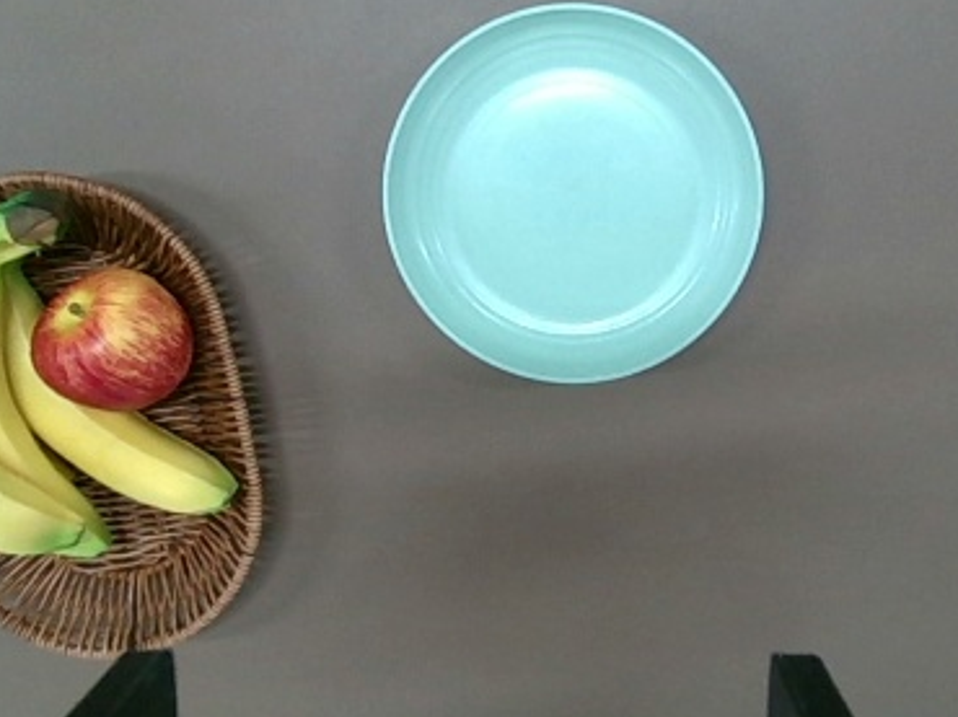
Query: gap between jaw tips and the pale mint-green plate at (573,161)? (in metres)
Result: Roughly 0.398 metres.
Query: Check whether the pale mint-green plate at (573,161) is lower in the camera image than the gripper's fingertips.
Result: No.
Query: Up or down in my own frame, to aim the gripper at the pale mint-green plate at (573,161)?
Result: Up.
